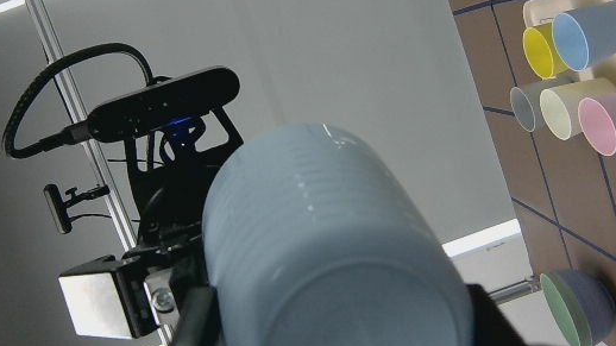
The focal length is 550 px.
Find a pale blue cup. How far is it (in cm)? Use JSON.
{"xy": [590, 33], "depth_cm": 64.2}
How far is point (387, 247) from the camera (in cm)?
11.8
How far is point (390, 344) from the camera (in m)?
0.122
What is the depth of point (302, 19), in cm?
234.3
